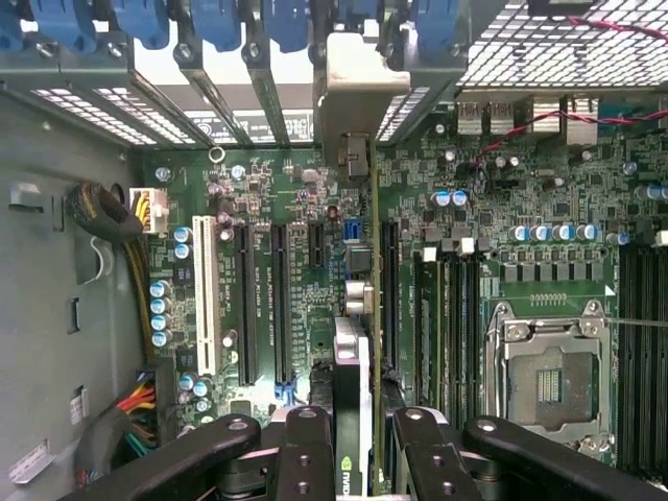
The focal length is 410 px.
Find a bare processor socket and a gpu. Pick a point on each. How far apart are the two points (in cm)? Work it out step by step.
Bare processor socket: pixel (553, 376), depth ≈ 24.2 cm
Gpu: pixel (354, 360), depth ≈ 13.2 cm
Difference in the image plane ≈ 13.0 cm
Depth difference = 24.2 − 13.2 = 11.0 cm
Distance = √(difference in the image plane² + depth difference²) = √(13.0² + 11.0²) = 17.0 cm
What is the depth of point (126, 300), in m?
0.217
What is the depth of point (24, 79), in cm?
12.5
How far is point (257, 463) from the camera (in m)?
0.092
